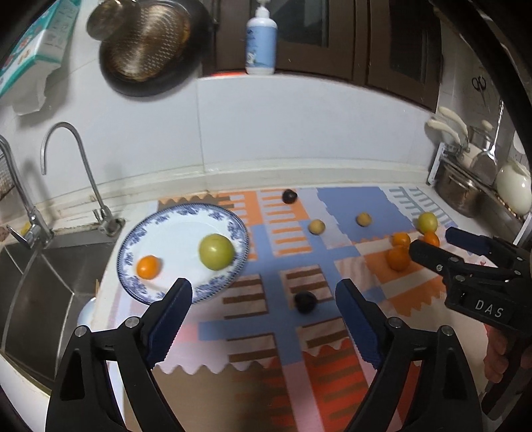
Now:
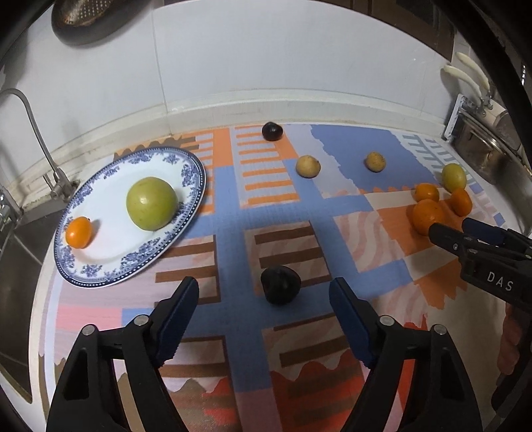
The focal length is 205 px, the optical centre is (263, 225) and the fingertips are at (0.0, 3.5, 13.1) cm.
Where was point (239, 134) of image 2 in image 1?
[264, 197]
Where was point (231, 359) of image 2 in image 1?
[278, 345]
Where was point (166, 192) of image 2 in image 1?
[229, 246]
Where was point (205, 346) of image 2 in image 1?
[262, 339]
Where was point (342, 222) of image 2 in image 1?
[339, 265]
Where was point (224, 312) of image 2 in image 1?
[272, 319]
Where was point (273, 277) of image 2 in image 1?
[302, 296]
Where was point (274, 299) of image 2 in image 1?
[302, 310]
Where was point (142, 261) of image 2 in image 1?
[214, 290]
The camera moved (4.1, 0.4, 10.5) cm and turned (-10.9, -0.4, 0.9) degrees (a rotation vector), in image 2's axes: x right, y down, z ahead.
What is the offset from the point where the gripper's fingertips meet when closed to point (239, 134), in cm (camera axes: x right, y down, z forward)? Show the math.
Match in image 1: (264, 197)
Lens distortion: too large to triangulate
Estimated depth ≈ 29.0 cm
Right of the camera ≈ -3.6 cm
Down from the camera ≈ -13.9 cm
From the fingertips = (right, down, depth) − fingertips = (-3.6, -13.9, 29.0) − (0.0, 3.5, 13.1) = (-3.6, -17.4, 15.9) cm
Is that point where the fingertips would close? no
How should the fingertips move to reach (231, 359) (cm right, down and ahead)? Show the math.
Match in image 1: (278, 345)
Lens distortion: significant, but it mostly cancels in the depth
Corrected for the turn = (278, 345) rotated by (10.9, 0.4, -0.9) degrees = (280, 297)
Parallax in y = 297 − 359 = -62 px
Pixels from centre = 297 − 225 = 72 px
Depth = (focal length × move down − pixels from centre × move ahead) / parallax = (205 × 0.4 − 72 × 10.5) / (-62) = (82 − 756) / (-62) = -674 / (-62) = 10.9 cm
Right of the camera ≈ -2.0 cm
Down from the camera ≈ 8.5 cm
From the fingertips = (right, down, depth) − fingertips = (-2.0, 8.5, 10.9) − (0.0, 3.5, 13.1) = (-2.0, 5.0, -2.2) cm
Is that point where the fingertips would close? no
